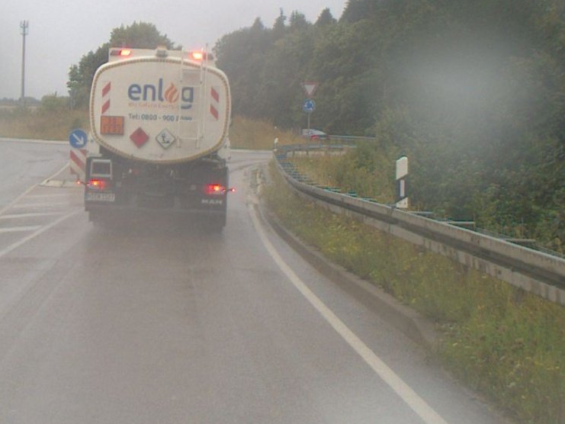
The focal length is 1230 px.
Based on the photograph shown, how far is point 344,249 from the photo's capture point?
50.6ft

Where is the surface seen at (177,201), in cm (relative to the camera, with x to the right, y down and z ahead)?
(-176, -16, 2053)

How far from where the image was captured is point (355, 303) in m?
12.8

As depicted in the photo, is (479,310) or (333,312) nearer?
(479,310)

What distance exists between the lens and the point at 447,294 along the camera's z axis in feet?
36.8

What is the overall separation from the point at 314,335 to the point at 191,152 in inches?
409

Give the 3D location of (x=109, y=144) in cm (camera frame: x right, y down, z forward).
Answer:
(-290, -108, 2049)

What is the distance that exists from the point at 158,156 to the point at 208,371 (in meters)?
3.47

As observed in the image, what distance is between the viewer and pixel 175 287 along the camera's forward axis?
808 inches

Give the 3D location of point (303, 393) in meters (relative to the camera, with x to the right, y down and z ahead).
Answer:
(0.12, 1.09, 7.95)

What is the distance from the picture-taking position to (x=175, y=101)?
20427 mm

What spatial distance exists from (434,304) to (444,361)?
1594 millimetres

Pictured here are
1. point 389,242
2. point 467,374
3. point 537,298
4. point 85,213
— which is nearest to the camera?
point 467,374

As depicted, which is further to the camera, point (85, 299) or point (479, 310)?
point (85, 299)

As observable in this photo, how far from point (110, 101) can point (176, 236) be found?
2.43 metres

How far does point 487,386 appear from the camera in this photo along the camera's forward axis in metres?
8.23

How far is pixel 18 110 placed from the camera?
20.1 metres

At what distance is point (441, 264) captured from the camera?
13.1 metres

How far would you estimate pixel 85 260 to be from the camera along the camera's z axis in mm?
20335

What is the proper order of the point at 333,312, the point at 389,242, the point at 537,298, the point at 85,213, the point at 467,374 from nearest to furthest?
the point at 467,374
the point at 537,298
the point at 333,312
the point at 389,242
the point at 85,213

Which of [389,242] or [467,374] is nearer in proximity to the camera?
[467,374]

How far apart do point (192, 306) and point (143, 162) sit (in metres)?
2.42

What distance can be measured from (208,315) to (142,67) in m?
4.08
